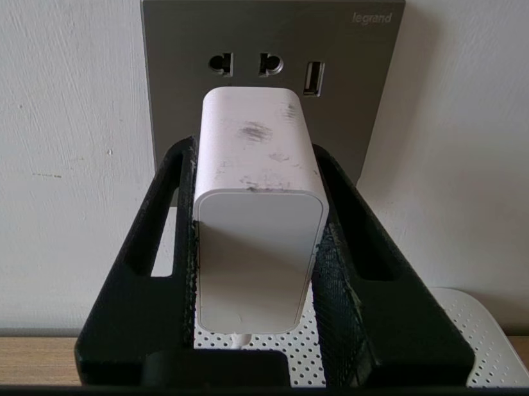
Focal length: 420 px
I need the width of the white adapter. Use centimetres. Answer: approximately 2.9 centimeters
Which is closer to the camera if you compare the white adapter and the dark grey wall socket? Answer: the white adapter
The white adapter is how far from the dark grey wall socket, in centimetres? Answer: approximately 8.0 centimeters
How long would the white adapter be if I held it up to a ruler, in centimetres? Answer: approximately 7.1 centimeters
